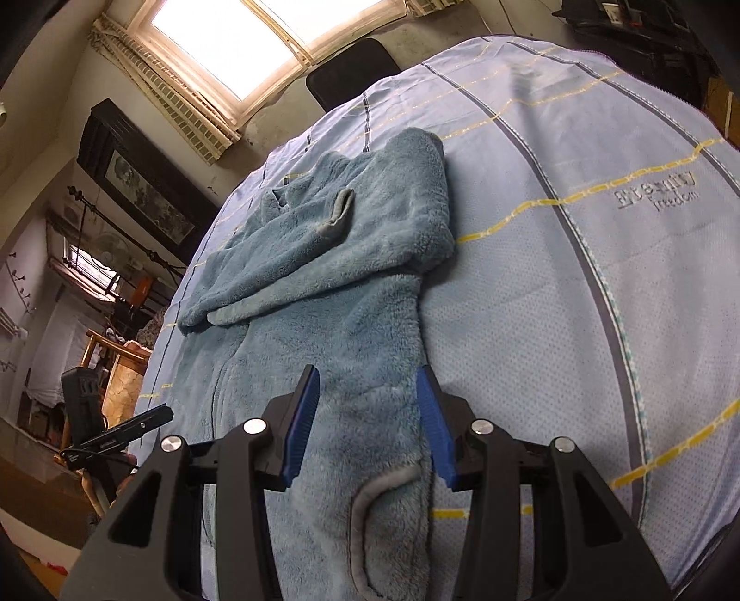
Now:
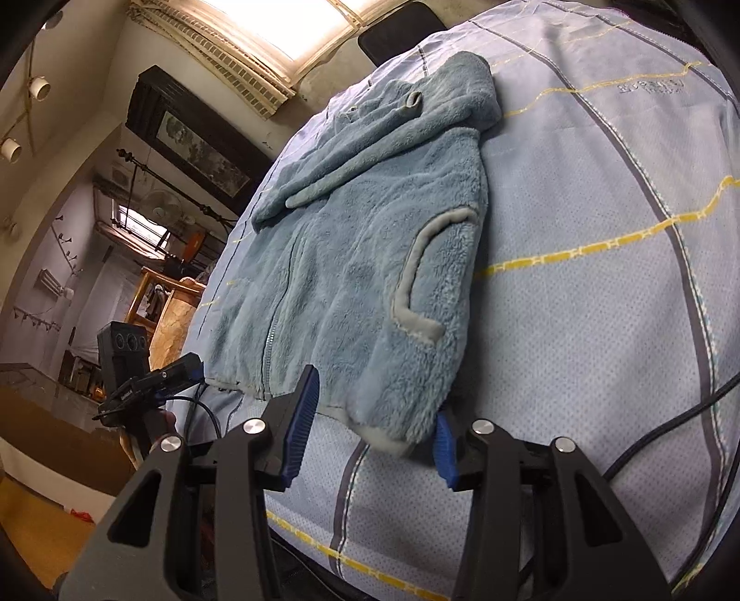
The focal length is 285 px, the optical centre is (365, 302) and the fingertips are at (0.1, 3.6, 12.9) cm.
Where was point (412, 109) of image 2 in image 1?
[338, 226]
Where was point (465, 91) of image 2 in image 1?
[408, 207]
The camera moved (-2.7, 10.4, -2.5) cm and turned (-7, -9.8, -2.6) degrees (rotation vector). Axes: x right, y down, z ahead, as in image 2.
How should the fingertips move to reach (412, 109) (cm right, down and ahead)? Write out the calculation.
Match in image 1: (338, 226)
Lens distortion: too large to triangulate
Estimated depth ≈ 22.9 cm
Right of the camera ≈ 4.6 cm
Down from the camera ≈ -18.9 cm
From the fingertips = (right, down, depth) − fingertips = (4.6, -18.9, 22.9) − (0.1, 3.6, 12.9) = (4.5, -22.5, 10.0) cm
Between the fingers? no
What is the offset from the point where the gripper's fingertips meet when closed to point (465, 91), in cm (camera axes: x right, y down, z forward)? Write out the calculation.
Match in image 1: (408, 207)
Lens distortion: too large to triangulate
Estimated depth ≈ 18.9 cm
Right of the camera ≈ 8.9 cm
Down from the camera ≈ -18.6 cm
From the fingertips = (right, down, depth) − fingertips = (8.9, -18.6, 18.9) − (0.1, 3.6, 12.9) = (8.8, -22.2, 6.0) cm
Between the fingers? no
